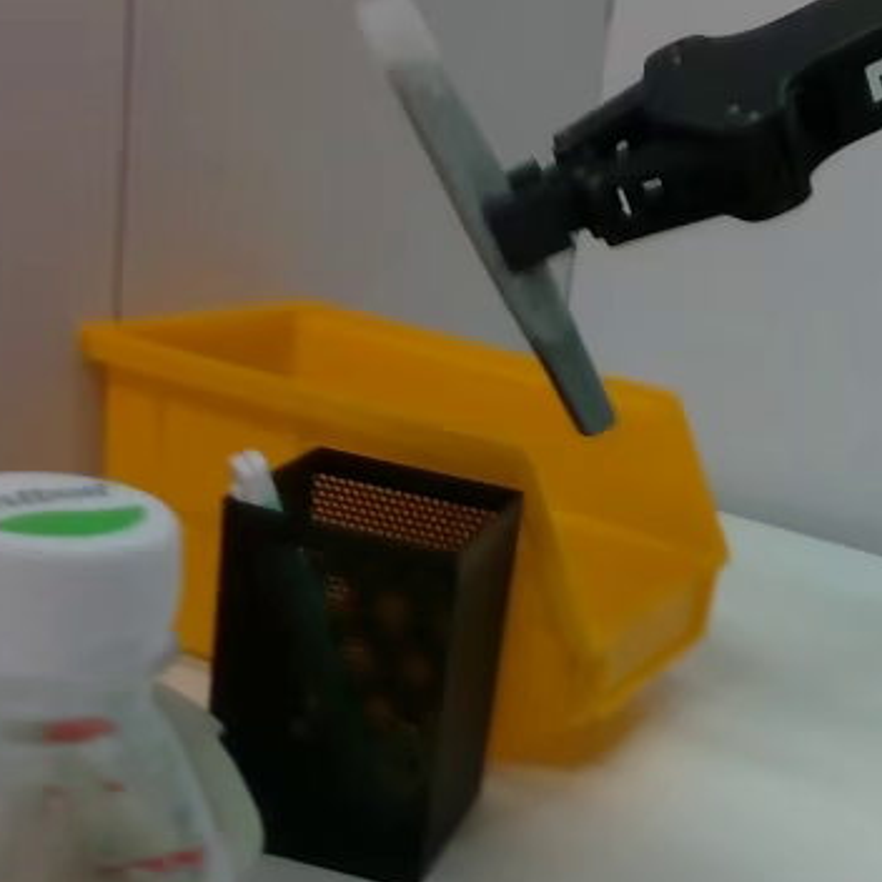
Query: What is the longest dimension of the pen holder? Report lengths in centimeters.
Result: 13.0cm
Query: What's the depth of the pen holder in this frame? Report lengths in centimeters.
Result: 43.0cm
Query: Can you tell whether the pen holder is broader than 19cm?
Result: no
